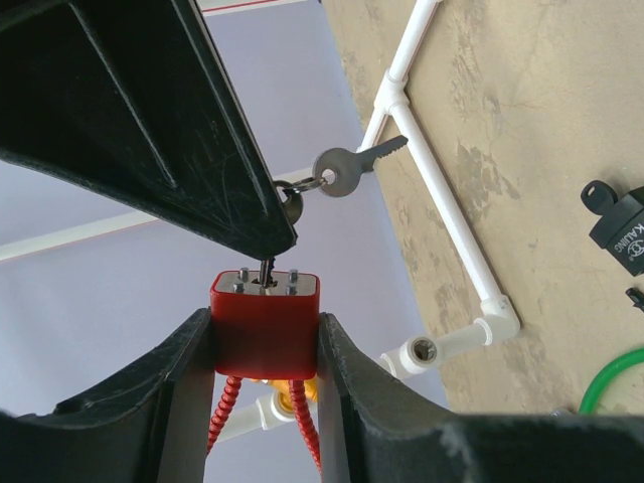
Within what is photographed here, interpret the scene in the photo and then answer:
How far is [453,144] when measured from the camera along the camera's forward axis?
1.875 feet

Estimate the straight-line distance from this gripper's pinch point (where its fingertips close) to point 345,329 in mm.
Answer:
670

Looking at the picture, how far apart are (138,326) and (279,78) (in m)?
0.53

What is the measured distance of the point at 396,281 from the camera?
83.8 centimetres

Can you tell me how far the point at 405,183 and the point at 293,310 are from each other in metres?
0.62

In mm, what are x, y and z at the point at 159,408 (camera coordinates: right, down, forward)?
(-28, 28, 71)

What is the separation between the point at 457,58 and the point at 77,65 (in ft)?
1.66

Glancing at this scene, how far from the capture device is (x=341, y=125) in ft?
2.82

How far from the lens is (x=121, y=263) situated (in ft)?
2.33

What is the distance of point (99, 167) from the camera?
11.0cm

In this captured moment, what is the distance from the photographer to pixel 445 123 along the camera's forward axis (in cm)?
57.5

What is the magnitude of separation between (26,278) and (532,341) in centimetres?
74.5

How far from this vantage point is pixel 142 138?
0.11m

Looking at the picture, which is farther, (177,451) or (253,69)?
(253,69)

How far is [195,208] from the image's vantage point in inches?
4.63

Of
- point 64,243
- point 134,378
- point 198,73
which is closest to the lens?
point 134,378

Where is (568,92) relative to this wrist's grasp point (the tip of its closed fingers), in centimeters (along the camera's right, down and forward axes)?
(23.5, -15.7, 24.8)

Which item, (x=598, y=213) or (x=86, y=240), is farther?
(x=86, y=240)

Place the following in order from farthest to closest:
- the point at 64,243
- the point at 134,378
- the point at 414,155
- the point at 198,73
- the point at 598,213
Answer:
1. the point at 64,243
2. the point at 414,155
3. the point at 598,213
4. the point at 198,73
5. the point at 134,378

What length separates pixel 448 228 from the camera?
57.9 cm

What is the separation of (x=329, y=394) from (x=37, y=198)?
0.77 m

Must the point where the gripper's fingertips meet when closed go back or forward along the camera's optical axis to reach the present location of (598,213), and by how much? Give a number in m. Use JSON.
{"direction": "forward", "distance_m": 0.227}

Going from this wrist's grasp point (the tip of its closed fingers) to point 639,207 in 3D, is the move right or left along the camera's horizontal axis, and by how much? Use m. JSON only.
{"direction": "right", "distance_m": 0.252}

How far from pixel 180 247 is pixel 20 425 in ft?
2.41

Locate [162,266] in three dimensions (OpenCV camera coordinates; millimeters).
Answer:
(-276, 43, 727)

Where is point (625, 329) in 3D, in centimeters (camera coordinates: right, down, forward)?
(26.9, 7.8, 40.1)

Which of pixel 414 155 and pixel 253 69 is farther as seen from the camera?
pixel 253 69
